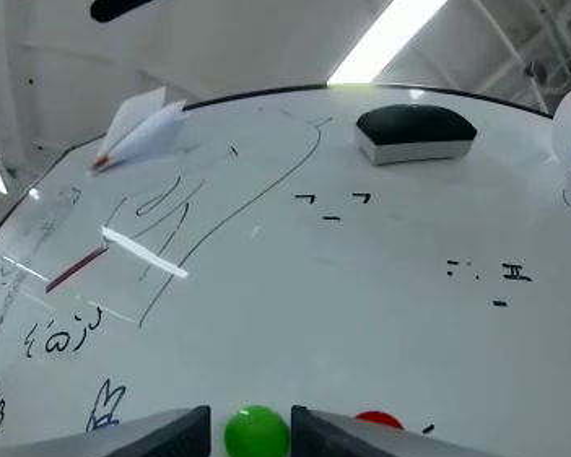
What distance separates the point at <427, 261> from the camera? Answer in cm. 15.1 cm
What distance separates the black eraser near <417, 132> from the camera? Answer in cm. 22.1 cm
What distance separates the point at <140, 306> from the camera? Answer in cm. 14.6 cm
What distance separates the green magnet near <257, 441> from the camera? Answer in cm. 8.6 cm
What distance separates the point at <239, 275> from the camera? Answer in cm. 15.7 cm
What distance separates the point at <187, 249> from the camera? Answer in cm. 18.0 cm
